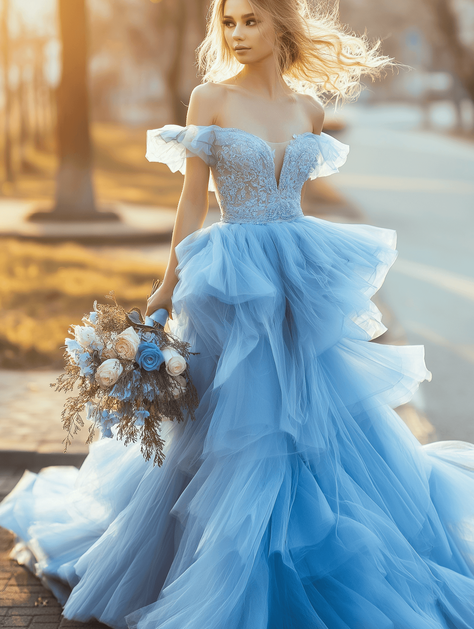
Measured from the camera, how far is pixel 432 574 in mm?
3328

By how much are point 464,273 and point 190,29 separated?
30984 mm

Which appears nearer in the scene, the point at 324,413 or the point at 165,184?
the point at 324,413

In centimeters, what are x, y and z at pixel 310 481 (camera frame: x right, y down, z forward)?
(27, 60, 325)

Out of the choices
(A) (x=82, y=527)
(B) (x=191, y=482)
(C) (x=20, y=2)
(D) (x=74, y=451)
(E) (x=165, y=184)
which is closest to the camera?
(B) (x=191, y=482)

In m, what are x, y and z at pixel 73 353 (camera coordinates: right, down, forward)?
(-0.60, 0.14, 3.31)

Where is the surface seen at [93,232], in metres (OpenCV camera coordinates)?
(-2.25, -1.29, 14.09)

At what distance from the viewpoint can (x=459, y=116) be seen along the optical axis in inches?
2066

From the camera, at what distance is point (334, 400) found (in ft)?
11.2

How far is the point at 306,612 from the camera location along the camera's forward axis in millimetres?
3083

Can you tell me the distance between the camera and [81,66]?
50.1 feet

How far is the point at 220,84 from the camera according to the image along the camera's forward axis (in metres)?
3.48

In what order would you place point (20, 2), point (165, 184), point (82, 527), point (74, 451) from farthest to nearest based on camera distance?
point (20, 2), point (165, 184), point (74, 451), point (82, 527)

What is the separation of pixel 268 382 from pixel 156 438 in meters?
0.45

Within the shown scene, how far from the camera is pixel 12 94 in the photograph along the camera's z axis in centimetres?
3178

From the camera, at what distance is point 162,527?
342 cm

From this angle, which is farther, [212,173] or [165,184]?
[165,184]

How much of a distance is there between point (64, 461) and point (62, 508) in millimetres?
981

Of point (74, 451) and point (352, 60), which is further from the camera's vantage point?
point (74, 451)

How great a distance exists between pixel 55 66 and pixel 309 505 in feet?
140

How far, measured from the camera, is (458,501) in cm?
359

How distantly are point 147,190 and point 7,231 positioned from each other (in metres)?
9.72

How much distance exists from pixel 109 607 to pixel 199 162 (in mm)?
1715
